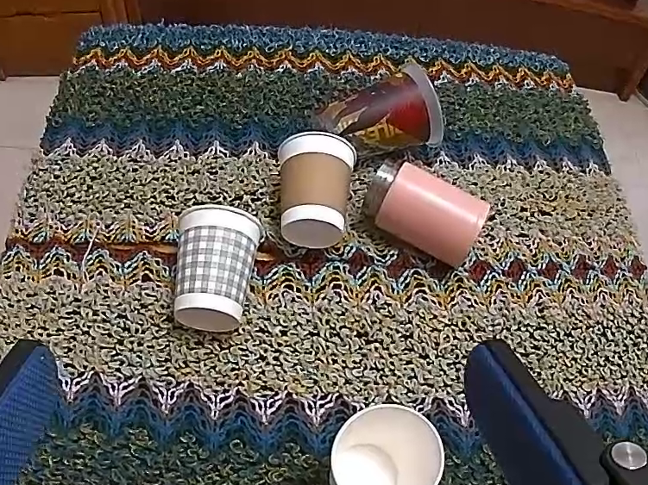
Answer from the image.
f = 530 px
Q1. By the rule that equal-sized things look smaller with distance, which of two equal-sized objects at these positions would seem smallest, the white paper cup at (386, 458) or the red printed cup at (384, 118)?
A1. The red printed cup

Q2. If a visual-servo error is the checked cup at (211, 265)'s pixel position minus the pink tumbler at (426, 214)'s, does the x part of that error point left or right?
A2. Left

Q3. Say someone nudges the pink tumbler at (426, 214) straight toward the middle of the picture. Would it slide right or left?
A3. Left

Q4. If the brown cup at (314, 188) tows the checked cup at (211, 265) behind it, which way is the pair heading in the image, left or right?
A4. Right

Q5. Scanning the photo bottom row first and moving up, which gets encountered earlier, the white paper cup at (386, 458) or the red printed cup at (384, 118)?
A5. The white paper cup

